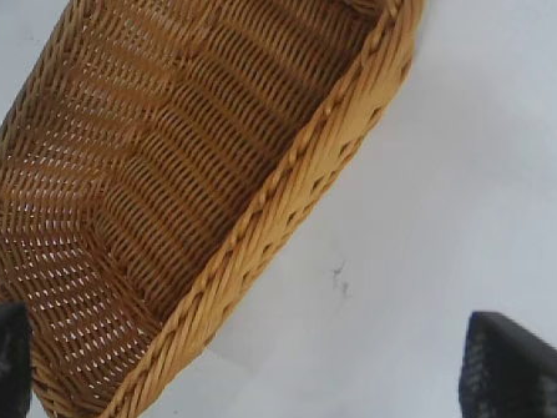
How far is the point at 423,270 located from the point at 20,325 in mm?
227

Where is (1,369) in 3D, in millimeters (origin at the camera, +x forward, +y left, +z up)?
(107, 46, -27)

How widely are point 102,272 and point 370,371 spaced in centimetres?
18.8

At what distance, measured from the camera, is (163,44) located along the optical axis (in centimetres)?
38.5

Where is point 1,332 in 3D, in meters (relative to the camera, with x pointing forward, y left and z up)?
(0.106, 0.046, -0.021)

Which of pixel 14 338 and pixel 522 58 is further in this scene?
pixel 522 58

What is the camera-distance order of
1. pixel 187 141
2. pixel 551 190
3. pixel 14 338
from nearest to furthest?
1. pixel 14 338
2. pixel 551 190
3. pixel 187 141

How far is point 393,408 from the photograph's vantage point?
0.315m

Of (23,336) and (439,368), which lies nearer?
(23,336)

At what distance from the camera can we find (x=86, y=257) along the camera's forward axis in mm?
419

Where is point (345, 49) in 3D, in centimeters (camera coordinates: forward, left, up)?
(33.3, -3.5, 8.3)

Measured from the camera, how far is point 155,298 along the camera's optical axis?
39.9 cm

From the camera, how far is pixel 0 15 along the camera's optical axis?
0.499 metres

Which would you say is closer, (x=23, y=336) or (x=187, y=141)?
(x=23, y=336)

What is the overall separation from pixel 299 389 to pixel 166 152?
0.538ft

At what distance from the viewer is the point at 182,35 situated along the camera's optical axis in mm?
387

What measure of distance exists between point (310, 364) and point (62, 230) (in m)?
0.190

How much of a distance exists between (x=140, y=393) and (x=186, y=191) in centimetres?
13.3

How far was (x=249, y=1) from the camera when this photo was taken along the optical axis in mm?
368

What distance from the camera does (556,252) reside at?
0.922 ft

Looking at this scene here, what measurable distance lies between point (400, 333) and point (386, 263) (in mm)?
34

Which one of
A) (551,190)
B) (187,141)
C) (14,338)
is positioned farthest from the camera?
(187,141)

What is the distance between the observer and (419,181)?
1.027 feet
